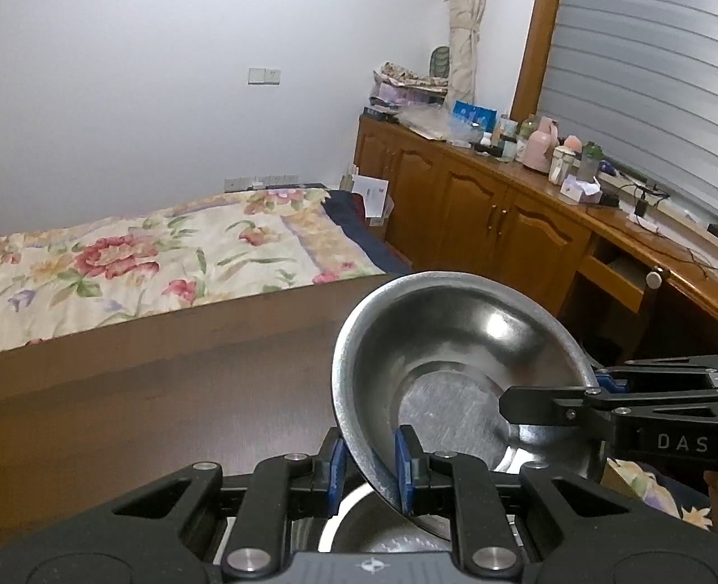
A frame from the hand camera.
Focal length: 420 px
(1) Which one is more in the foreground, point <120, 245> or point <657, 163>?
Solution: Going with point <120, 245>.
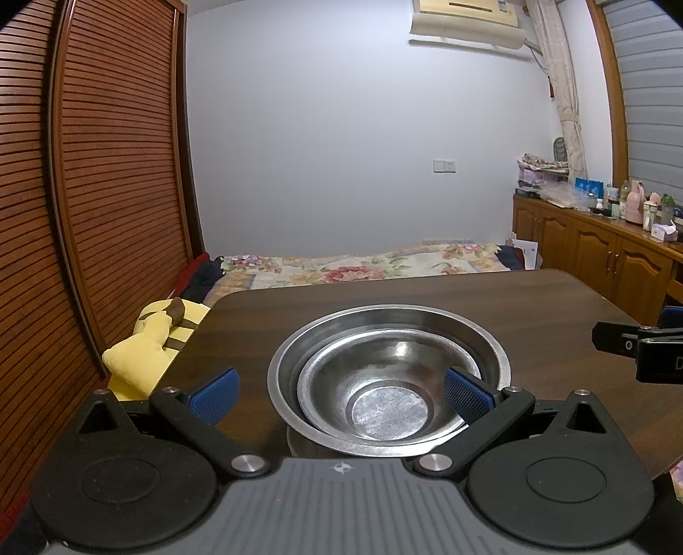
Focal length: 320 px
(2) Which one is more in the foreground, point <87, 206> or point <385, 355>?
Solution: Going with point <385, 355>.
